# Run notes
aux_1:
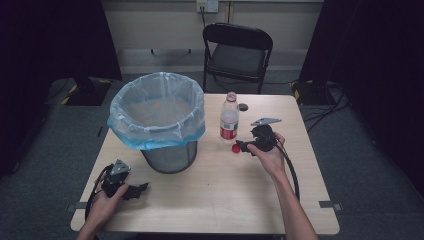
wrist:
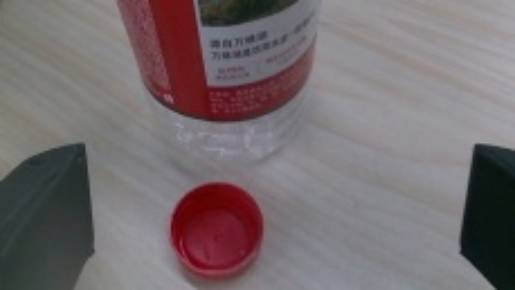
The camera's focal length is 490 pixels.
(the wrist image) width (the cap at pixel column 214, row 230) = 0.033 m.
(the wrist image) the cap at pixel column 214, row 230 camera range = 0.178 m.
